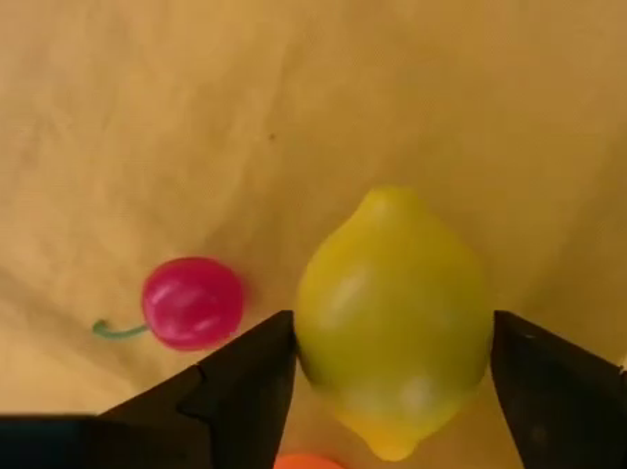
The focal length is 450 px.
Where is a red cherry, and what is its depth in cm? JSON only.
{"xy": [193, 300], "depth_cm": 11.1}
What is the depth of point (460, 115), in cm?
10.8
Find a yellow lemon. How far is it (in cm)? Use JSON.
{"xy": [391, 318], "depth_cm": 8.9}
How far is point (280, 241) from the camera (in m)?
0.12
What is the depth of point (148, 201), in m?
0.12
